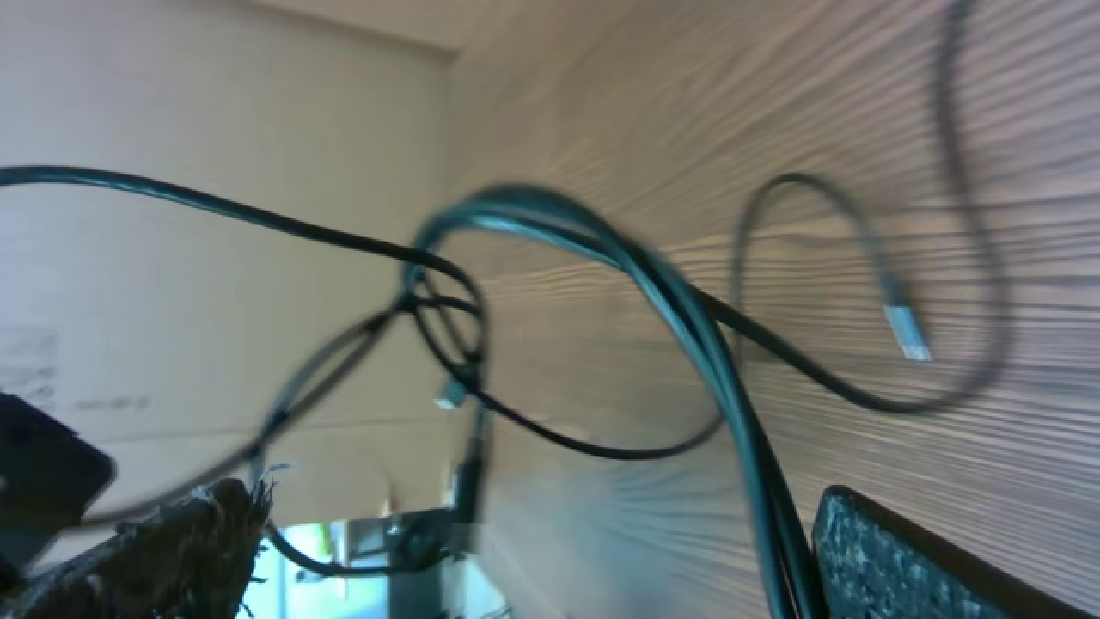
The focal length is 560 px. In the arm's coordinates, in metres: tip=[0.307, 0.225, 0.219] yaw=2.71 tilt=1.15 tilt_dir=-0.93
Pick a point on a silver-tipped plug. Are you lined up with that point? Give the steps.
Silver-tipped plug: at (899, 312)
Where the gripper would land, going straight down: right of the picture
Error right in the picture ~ -0.077 m
Error up in the picture ~ 0.037 m
Picture right, in the arm's axes = (cos(yaw), sin(yaw)) = (cos(2.71), sin(2.71)) = (-0.908, 0.418)
Picture up, in the arm's axes = (-sin(yaw), cos(yaw)) = (-0.418, -0.908)
Move = error right * picture right + error up * picture up = -0.077 * (-0.908, 0.418) + 0.037 * (-0.418, -0.908) = (0.054, -0.066) m
New position = tip + move = (0.307, 0.225) + (0.054, -0.066) = (0.361, 0.159) m
Distance to move = sqrt(0.054**2 + (-0.066)**2) = 0.085 m
Lined up (within 0.02 m)? 0.085 >= 0.02, so no
